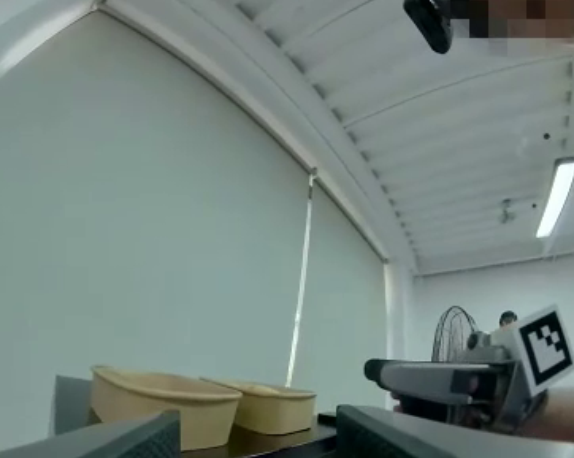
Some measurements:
Point (x=126, y=308) lies at roughly 0.65 m from the camera.
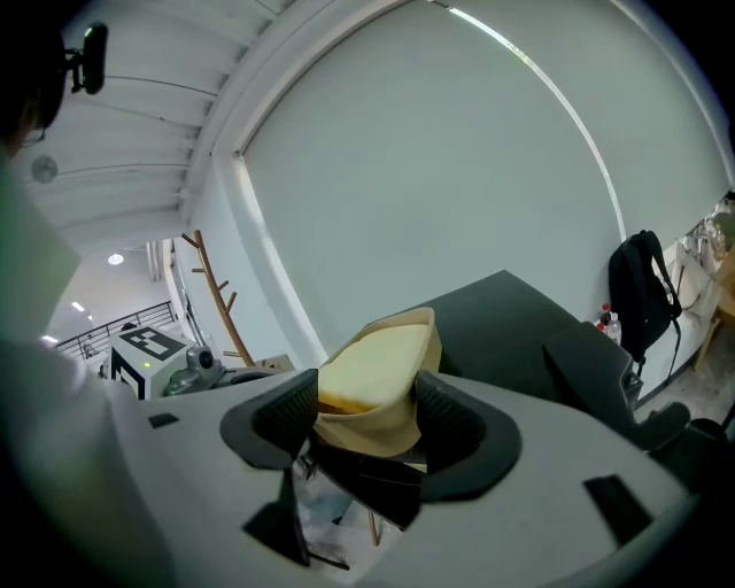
Point (x=428, y=157) lies at roughly 0.59 m from the camera.
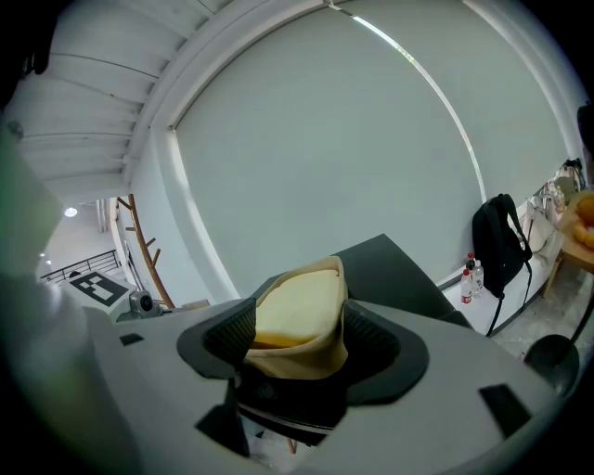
Point (x=355, y=161) lies at roughly 0.59 m from the camera.
